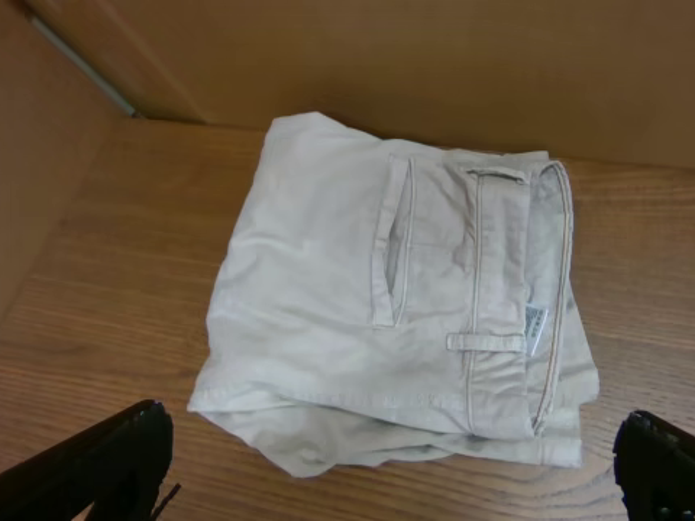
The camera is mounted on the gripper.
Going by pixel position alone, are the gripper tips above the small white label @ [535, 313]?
no

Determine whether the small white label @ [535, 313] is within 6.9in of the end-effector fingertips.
no

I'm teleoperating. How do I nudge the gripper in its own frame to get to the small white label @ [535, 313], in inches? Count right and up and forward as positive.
[4.1, -4.5, 8.9]

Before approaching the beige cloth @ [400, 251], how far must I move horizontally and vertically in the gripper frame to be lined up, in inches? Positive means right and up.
[0.1, -3.3]

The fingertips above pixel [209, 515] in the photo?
yes

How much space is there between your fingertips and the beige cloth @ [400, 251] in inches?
11.1

